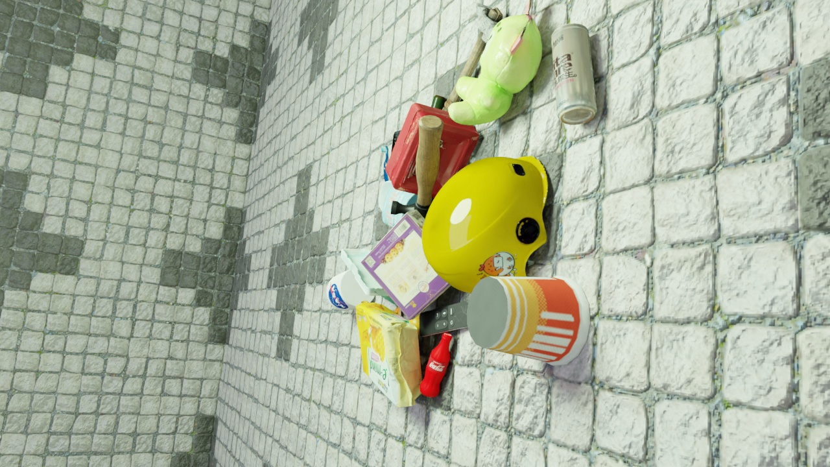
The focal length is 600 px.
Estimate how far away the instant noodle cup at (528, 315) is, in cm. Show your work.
Edge pixels: (466, 321), (590, 321)
Physical span ≈ 16.8 cm
Span in the image = 590 − 466 = 124 px
Distance from the camera = focal length × physical span ÷ span in the image = 600 × 16.8 ÷ 124 = 81.3 cm
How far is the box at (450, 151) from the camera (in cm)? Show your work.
Edge pixels: (445, 110), (407, 192)
Physical span ≈ 16.9 cm
Span in the image = √((445 − 407)² + (192 − 110)²) = 90 px
Distance from the camera = focal length × physical span ÷ span in the image = 600 × 16.9 ÷ 90 = 112.7 cm
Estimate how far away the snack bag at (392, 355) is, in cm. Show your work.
Edge pixels: (385, 306), (393, 403)
Physical span ≈ 19.1 cm
Span in the image = √((393 − 385)² + (403 − 306)²) = 97 px
Distance from the camera = focal length × physical span ÷ span in the image = 600 × 19.1 ÷ 97 = 118.1 cm
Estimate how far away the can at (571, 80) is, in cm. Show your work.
Edge pixels: (568, 23), (579, 124)
Physical span ≈ 14.3 cm
Span in the image = √((579 − 568)² + (124 − 23)²) = 102 px
Distance from the camera = focal length × physical span ÷ span in the image = 600 × 14.3 ÷ 102 = 84.1 cm
